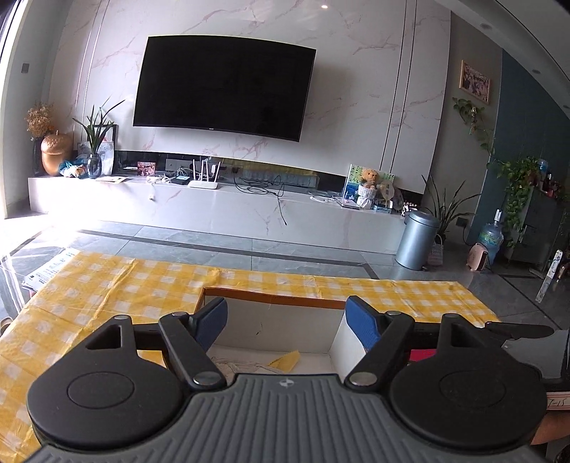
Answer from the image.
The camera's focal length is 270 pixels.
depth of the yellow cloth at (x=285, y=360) Around 1.2ft.
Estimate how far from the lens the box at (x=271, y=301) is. Around 1.2ft.
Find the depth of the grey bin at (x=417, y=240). Around 5.6ft.
